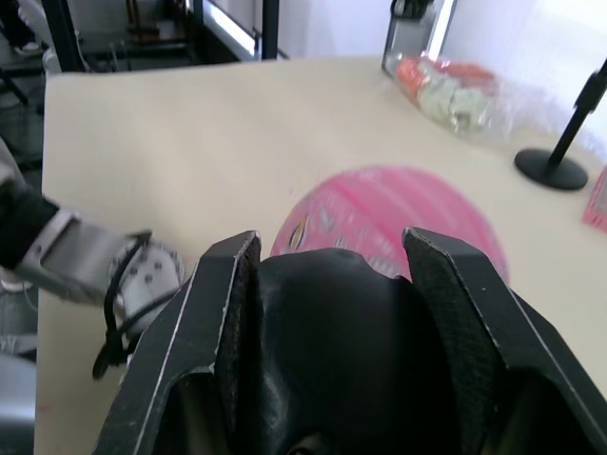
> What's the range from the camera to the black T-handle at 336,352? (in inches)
~2.7 in
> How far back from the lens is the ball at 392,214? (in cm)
~26.4 cm
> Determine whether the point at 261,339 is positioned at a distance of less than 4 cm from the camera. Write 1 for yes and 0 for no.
0
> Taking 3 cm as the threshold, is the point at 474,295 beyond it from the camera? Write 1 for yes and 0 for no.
1
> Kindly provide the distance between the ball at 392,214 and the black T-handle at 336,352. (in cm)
~20.3 cm
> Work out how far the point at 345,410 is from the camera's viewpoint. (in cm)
~6.4 cm
